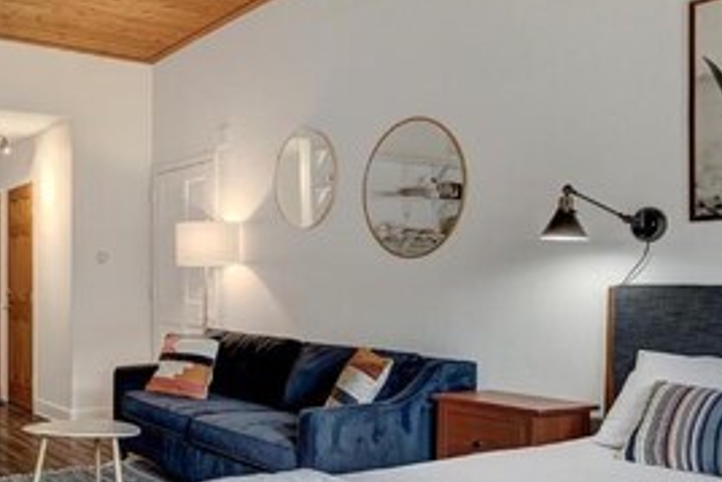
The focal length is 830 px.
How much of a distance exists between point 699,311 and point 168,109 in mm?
4430

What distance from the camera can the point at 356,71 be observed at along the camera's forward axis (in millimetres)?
4735

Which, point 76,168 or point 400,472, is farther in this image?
point 76,168

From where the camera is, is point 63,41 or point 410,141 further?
point 63,41

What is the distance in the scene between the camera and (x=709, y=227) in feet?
10.6

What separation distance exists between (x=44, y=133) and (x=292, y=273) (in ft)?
9.42

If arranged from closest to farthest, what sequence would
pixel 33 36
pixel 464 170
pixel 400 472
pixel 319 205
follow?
pixel 400 472 < pixel 464 170 < pixel 319 205 < pixel 33 36

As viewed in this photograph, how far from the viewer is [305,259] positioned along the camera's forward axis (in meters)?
5.06

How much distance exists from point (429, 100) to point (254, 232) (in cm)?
169

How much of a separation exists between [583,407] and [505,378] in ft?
1.63

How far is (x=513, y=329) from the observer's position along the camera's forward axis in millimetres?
3811

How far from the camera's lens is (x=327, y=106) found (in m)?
4.94

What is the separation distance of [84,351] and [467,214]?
3470 mm

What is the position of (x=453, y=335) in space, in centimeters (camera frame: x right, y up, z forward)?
(41, -45, 408)

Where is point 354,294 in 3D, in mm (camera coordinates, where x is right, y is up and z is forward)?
(-61, -301, 4696)

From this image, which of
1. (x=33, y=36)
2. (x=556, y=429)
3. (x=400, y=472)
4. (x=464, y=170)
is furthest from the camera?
(x=33, y=36)

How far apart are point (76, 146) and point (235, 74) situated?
59.1 inches

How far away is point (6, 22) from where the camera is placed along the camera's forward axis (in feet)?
18.1

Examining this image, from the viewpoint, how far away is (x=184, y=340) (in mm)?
5102

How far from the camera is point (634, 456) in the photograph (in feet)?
9.00

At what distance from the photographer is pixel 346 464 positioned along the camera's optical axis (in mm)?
3610

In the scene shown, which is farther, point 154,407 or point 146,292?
point 146,292

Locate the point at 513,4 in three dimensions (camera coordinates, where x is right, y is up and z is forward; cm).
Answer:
(64, 105, 392)
